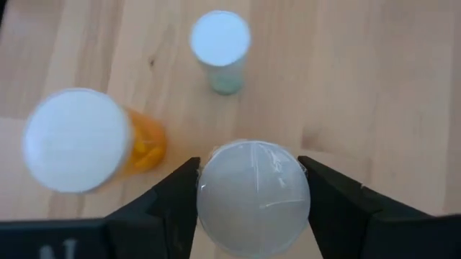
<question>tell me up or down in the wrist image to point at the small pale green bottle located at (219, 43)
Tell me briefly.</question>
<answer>Up, toward the small pale green bottle located at (219, 43).</answer>
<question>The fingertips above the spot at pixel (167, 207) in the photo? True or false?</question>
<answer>True.</answer>
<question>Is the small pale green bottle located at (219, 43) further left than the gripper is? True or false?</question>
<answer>True</answer>
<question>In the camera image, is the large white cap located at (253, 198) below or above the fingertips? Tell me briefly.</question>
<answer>In the camera image, the large white cap located at (253, 198) is below the fingertips.</answer>
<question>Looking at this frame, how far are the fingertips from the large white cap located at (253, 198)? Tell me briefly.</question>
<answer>26 mm from the fingertips.</answer>
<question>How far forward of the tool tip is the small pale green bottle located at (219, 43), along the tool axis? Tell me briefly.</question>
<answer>About 5 mm, forward only.</answer>
